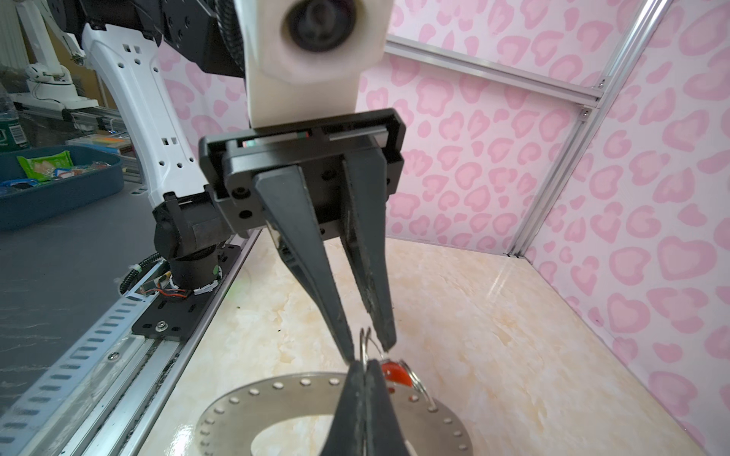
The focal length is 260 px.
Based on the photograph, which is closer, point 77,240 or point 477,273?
point 77,240

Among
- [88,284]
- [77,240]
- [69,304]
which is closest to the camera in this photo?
[69,304]

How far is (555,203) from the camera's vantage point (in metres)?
0.690

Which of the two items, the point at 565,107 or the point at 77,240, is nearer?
the point at 77,240

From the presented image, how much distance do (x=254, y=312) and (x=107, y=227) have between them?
34.7 centimetres

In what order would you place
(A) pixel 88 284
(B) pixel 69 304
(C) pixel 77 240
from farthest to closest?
1. (C) pixel 77 240
2. (A) pixel 88 284
3. (B) pixel 69 304

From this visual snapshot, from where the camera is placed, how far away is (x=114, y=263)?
1.368ft

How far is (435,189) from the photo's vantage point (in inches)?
27.72

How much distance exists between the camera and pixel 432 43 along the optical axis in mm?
550

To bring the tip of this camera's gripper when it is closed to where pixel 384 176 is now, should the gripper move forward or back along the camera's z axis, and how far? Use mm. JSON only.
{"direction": "forward", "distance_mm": 26}

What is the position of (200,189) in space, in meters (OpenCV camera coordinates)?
(-0.217, -0.049, 0.341)

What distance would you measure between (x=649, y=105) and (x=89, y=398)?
98.1cm

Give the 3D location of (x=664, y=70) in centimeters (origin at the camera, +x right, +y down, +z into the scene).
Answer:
(58.7, -29.1, 49.9)

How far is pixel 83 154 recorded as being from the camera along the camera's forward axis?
59.0 cm

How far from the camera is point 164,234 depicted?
32.0 centimetres

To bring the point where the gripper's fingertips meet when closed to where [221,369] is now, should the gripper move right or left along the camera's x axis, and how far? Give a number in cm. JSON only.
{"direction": "left", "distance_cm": 17.6}

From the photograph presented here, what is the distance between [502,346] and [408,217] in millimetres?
388

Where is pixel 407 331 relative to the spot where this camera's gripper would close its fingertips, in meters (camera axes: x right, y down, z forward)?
(0.074, 0.109, 0.330)

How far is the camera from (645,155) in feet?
1.663

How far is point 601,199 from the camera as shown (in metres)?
0.574

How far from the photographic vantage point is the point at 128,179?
2.090 ft

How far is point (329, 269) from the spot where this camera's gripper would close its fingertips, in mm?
38

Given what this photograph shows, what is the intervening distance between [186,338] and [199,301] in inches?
2.23

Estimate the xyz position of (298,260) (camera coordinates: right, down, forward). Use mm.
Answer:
(-26, 12, 105)

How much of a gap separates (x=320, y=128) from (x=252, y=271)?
405 millimetres

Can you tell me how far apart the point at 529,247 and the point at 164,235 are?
0.857m

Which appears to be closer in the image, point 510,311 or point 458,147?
point 510,311
